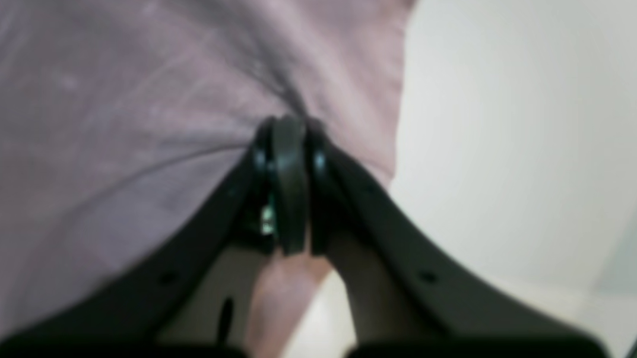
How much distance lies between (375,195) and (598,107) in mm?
193

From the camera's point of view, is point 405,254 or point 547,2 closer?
point 405,254

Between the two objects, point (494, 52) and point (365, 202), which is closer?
point (365, 202)

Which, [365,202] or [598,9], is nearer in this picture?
[365,202]

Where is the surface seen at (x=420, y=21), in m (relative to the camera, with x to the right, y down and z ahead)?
(0.044, -0.068, 0.140)

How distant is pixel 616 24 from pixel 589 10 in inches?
1.00

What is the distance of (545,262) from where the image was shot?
0.653 feet

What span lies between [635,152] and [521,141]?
0.106 m

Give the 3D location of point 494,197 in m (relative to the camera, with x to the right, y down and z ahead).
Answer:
(0.091, 0.009, 0.175)

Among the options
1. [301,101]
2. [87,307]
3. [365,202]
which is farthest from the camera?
[301,101]

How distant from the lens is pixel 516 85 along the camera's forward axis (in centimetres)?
16.8

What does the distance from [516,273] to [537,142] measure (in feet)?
0.241

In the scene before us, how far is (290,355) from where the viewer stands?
0.460 ft

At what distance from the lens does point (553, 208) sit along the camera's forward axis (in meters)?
0.195

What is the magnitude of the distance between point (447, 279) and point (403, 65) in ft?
0.344

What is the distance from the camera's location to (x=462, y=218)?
0.552 feet

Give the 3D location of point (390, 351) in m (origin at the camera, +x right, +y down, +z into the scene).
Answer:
(0.008, 0.020, 0.039)

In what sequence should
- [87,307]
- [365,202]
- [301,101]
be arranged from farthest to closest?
[301,101] > [365,202] > [87,307]

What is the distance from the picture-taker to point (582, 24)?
7.08 inches

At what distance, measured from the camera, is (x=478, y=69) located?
15.8 cm

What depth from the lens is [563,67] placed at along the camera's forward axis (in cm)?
18.0

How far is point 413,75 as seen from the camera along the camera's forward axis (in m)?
0.143

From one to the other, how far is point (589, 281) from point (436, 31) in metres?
0.194
